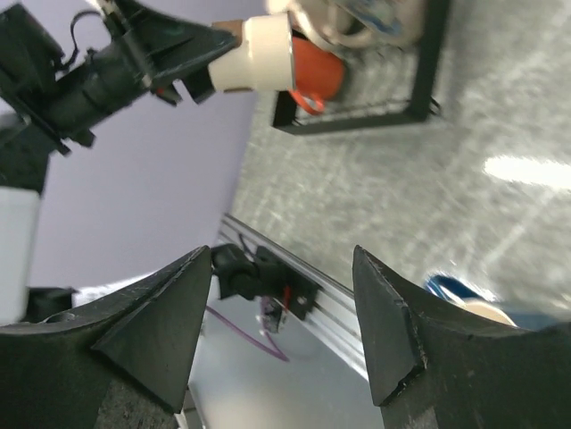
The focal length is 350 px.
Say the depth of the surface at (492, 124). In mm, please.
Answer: Looks like 390 mm.
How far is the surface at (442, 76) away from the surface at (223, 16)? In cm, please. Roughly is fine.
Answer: Close to 52 cm.
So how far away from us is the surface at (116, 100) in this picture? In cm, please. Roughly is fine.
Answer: Its depth is about 36 cm.
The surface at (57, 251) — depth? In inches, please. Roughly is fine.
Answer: 27 in from the camera.
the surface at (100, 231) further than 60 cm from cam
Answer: yes
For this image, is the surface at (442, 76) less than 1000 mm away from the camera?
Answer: yes
